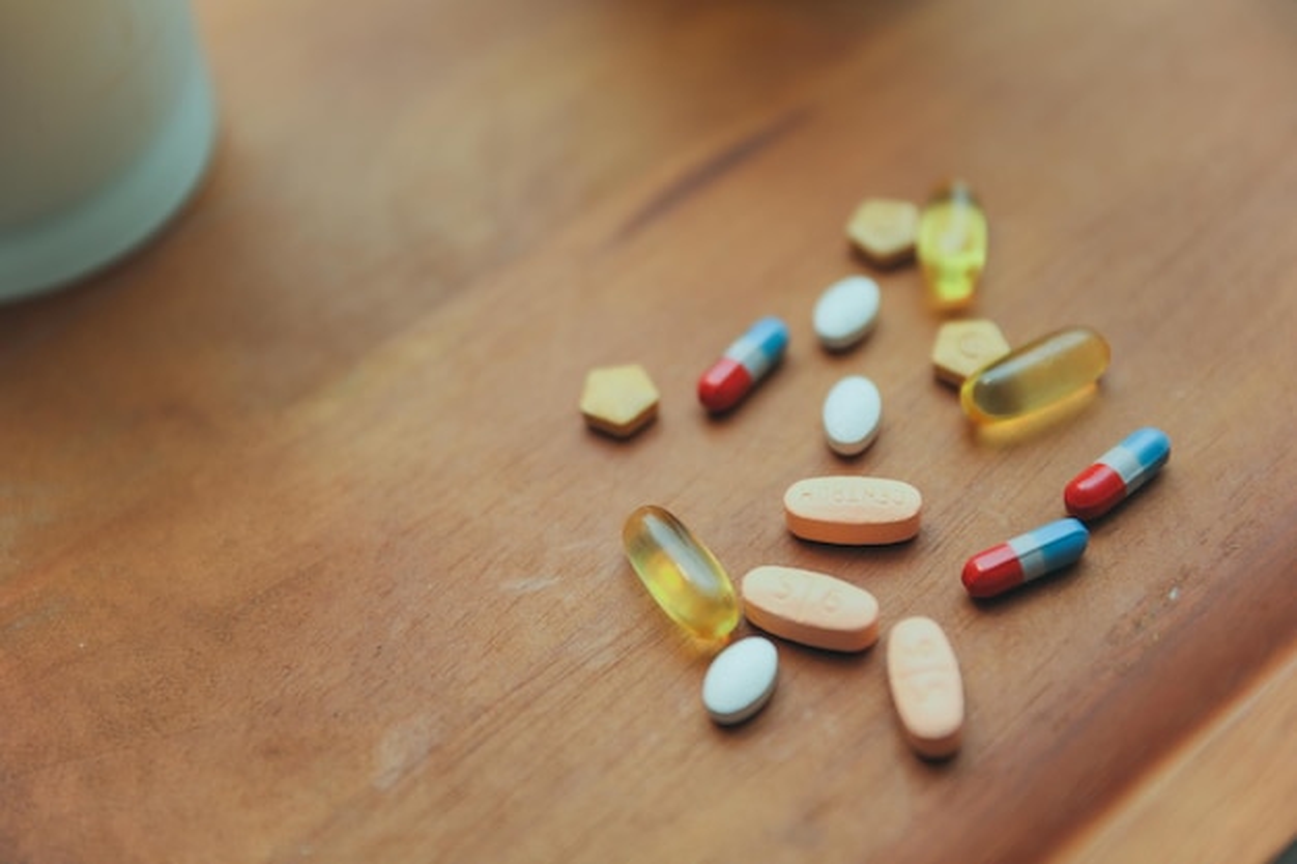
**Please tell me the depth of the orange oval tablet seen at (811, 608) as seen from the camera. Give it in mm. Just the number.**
299

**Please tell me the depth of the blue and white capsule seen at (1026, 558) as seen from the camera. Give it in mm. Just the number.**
301

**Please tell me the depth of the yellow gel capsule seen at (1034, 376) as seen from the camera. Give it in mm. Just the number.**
321

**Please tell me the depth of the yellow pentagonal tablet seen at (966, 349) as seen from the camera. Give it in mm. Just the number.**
328

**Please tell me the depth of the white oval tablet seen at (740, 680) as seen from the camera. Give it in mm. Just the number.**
294

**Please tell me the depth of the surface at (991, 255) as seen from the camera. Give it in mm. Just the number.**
344

